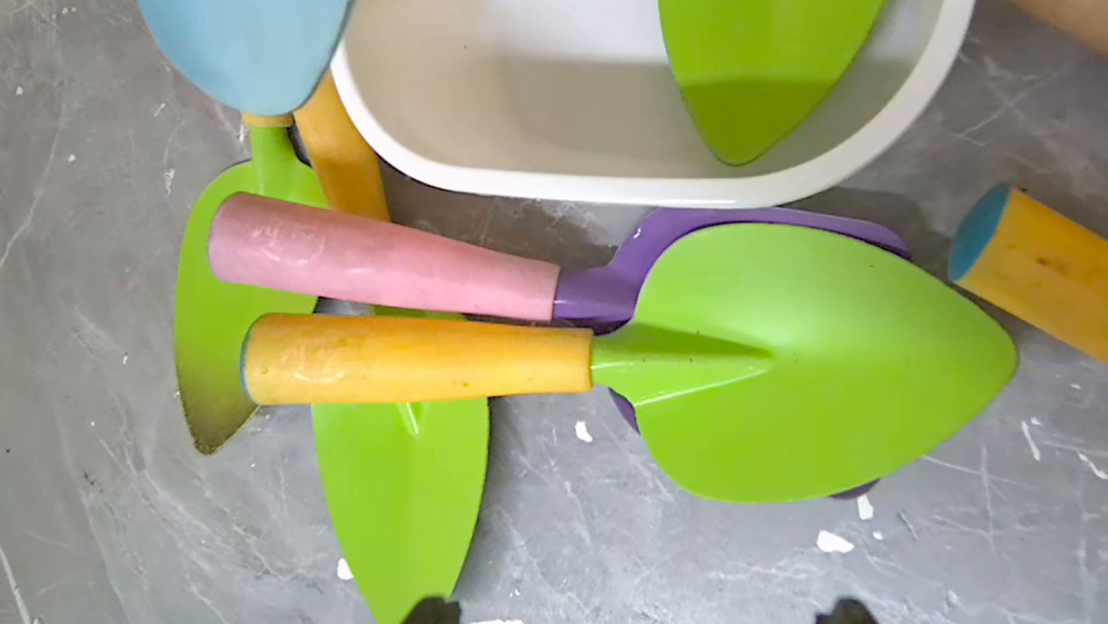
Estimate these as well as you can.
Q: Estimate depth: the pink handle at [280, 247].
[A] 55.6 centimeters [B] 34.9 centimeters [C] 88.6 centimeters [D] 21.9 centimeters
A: D
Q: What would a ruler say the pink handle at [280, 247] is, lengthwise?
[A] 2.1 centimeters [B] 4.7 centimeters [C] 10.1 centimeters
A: C
